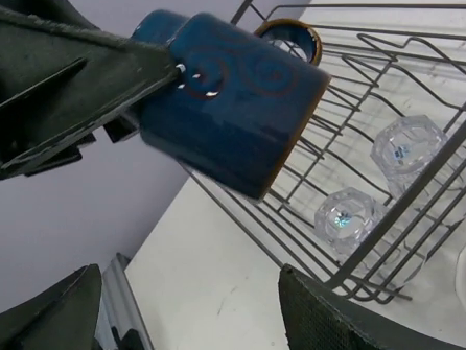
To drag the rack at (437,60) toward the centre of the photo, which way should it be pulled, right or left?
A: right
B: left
B: left
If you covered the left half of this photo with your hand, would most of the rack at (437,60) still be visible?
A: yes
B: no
A: yes
